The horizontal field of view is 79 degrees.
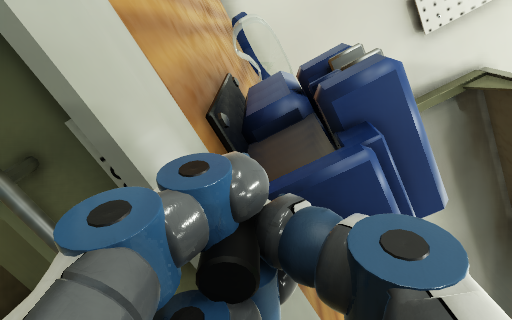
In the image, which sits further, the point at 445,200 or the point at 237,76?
the point at 237,76

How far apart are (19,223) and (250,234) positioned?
20.9 centimetres

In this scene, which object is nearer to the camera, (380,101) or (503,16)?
(380,101)

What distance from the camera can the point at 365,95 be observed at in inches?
6.57

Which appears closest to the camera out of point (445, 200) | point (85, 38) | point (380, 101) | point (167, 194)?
point (167, 194)

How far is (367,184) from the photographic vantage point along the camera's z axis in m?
0.152

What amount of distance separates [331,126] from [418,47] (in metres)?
0.761

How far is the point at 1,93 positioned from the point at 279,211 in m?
0.185

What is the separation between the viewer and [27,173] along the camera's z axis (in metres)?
0.191

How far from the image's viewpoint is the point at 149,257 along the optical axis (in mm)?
68

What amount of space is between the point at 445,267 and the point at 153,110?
0.434 feet

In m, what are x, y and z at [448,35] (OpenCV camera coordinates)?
(0.481, -0.311, 0.777)

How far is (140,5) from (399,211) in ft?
0.625

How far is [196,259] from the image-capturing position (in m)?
0.170

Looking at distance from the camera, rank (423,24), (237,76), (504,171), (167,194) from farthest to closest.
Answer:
(504,171)
(423,24)
(237,76)
(167,194)

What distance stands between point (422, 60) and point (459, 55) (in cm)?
9.3

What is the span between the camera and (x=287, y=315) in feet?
0.673

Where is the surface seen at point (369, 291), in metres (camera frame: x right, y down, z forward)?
(0.026, 0.030, 0.070)

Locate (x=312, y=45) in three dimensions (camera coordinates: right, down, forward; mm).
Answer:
(143, -290, 787)

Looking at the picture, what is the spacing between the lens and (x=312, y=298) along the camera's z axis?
247 millimetres

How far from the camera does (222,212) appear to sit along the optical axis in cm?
8.5

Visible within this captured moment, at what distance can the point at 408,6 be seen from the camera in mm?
750
